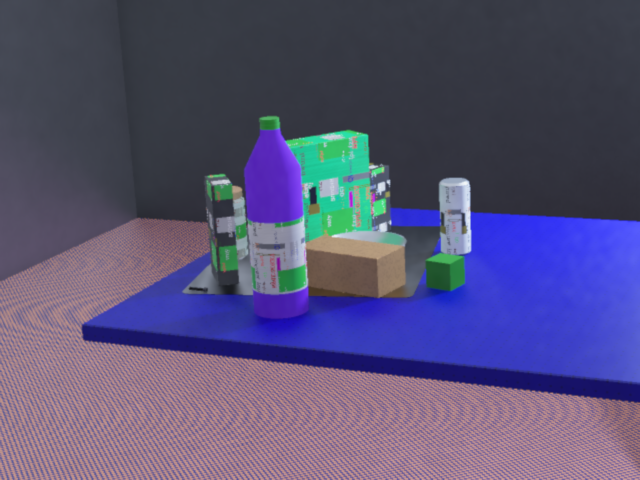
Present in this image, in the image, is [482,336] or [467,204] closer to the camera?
[482,336]

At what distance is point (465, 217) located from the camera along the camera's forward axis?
2.26 m

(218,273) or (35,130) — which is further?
(35,130)

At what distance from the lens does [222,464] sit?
11.930 ft

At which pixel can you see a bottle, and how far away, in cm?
(276, 226), 196.3 cm

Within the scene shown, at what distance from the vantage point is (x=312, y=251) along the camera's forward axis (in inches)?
83.68

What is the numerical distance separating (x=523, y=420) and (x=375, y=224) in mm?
1584

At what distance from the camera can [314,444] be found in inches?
146.99

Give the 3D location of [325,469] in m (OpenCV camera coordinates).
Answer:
(0.015, 0.644, 3.570)

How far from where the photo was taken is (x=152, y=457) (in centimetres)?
370.6

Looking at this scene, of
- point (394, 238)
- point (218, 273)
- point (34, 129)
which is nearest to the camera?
point (218, 273)

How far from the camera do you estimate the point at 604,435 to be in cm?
368.8

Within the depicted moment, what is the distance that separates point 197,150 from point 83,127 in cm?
56.8

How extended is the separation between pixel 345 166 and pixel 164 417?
1883mm

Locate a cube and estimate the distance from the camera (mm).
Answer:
(445,272), 2086 mm

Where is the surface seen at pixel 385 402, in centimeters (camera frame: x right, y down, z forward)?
(20.6, 51.1, 400.7)

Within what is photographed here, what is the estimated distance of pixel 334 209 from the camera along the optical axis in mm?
2322

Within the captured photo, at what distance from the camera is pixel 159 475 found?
141.30 inches

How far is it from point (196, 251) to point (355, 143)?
11.661 feet
